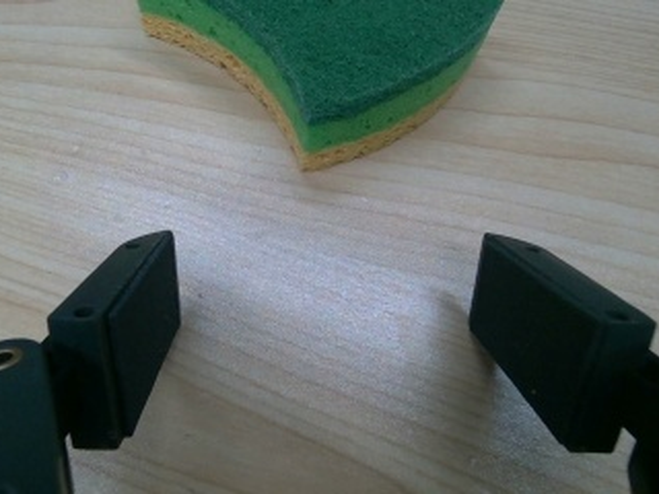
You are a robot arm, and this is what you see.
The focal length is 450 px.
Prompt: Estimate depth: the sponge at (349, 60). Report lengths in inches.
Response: 4.5

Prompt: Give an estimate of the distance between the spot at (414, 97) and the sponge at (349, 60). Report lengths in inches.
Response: 0.8

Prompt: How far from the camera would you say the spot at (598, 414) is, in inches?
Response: 2.7

